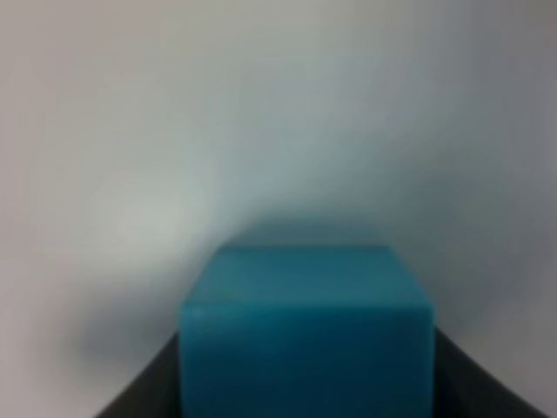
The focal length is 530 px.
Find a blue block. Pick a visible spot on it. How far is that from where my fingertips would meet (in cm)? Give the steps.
Where the fingertips would meet: at (291, 341), depth ≈ 12.0 cm
Blue block: at (302, 331), depth ≈ 9.4 cm
Forward = object depth − fingertip depth = 9.4 − 12.0 = -2.6 cm
Right of the fingertips ≈ 0.1 cm
Down from the fingertips ≈ -0.8 cm
Straight-line distance = √(forward² + right² + down²) = √((-2.6)² + 0.1² + (-0.8)²) = 2.7 cm
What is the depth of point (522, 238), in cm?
12.1
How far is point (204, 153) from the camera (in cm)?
11.9
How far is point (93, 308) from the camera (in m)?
0.12
